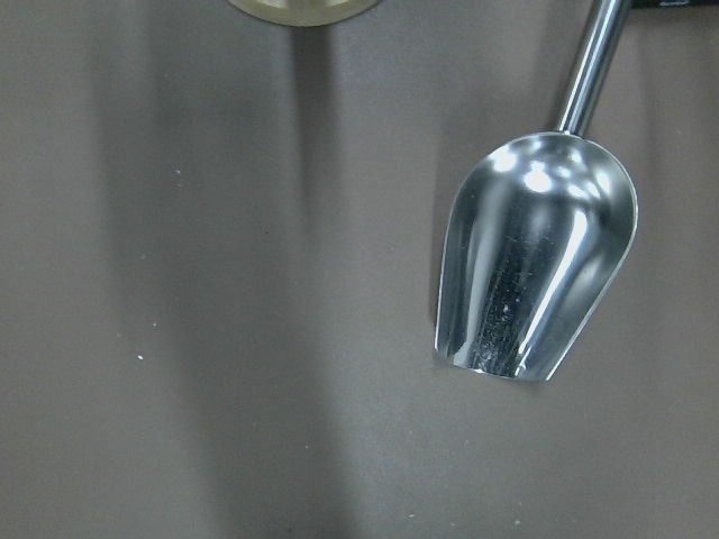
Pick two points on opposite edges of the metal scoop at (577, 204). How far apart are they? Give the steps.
True span ≈ 8.9 cm
Edges: (494, 151), (632, 239)
Apparent span = √((632 − 494)² + (239 − 151)²) = 164 px
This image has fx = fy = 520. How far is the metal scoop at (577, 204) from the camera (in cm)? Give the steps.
Depth = focal length × true span / apparent span = 520 × 8.9 / 164 = 28.2 cm
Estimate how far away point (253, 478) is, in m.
0.336
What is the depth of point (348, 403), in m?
0.329
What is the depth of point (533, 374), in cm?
30.8
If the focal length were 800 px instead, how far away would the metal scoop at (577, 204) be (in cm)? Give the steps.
Depth = focal length × true span / apparent span = 800 × 8.9 / 164 = 43.4 cm
